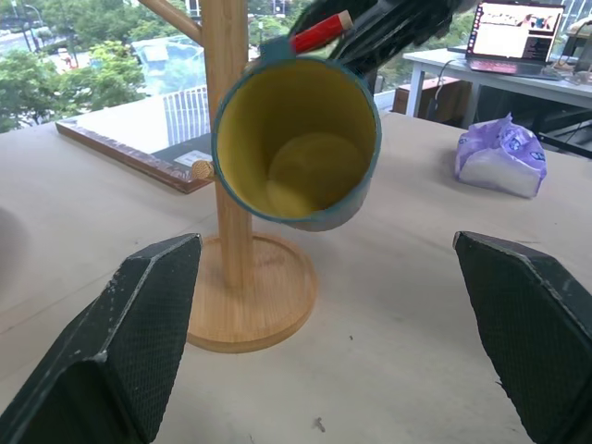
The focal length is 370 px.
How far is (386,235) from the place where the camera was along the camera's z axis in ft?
1.21

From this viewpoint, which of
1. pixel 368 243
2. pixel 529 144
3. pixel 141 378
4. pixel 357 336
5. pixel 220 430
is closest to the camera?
pixel 141 378

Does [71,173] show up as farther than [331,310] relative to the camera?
Yes

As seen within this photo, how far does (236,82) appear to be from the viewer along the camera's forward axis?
0.18 metres

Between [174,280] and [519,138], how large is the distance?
48.9 centimetres

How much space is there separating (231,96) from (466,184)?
385 millimetres

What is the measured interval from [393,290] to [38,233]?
1.104 ft

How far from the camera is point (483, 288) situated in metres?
0.09

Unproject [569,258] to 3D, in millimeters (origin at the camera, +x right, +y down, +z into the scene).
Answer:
(263, 34, 346)

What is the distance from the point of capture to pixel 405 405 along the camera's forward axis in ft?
0.72

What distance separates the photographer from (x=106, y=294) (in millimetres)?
65

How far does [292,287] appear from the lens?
288mm

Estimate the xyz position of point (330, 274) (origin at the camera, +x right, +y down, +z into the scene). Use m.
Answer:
(0.030, 0.044, 0.319)

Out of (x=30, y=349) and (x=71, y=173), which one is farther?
(x=71, y=173)

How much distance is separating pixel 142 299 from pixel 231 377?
7.39 inches

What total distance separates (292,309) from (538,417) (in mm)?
210

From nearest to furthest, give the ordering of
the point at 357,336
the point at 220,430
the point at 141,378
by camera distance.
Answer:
1. the point at 141,378
2. the point at 220,430
3. the point at 357,336

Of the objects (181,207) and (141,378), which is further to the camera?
(181,207)

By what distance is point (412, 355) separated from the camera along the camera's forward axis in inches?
9.81

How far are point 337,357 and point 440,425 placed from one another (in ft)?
0.24

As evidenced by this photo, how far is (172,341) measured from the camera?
0.08m

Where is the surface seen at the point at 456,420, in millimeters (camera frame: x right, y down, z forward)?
(94, 116, 212)

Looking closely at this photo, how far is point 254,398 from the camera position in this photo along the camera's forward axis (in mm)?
222
